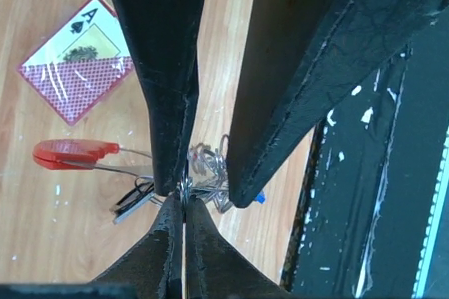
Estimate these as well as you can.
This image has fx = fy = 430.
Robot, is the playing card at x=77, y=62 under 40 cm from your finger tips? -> yep
